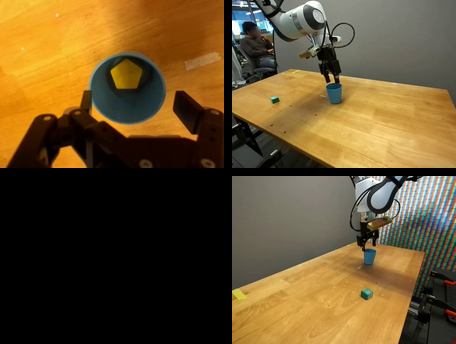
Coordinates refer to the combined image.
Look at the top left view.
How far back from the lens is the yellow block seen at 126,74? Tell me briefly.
The yellow block seen at 126,74 sits about 0.228 m away.
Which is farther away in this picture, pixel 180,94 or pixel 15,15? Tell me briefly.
It would be pixel 15,15.
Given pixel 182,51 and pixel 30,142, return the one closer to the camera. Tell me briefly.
The nearer one is pixel 30,142.
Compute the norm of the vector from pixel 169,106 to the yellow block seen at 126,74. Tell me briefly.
About 0.087 m apart.
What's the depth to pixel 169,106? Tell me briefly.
Pixel 169,106 sits about 0.260 m away.
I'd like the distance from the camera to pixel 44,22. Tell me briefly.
Roughly 0.252 m.
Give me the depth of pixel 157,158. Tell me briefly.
It's about 0.082 m away.
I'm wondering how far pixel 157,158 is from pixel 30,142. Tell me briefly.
About 0.063 m, straight-line.
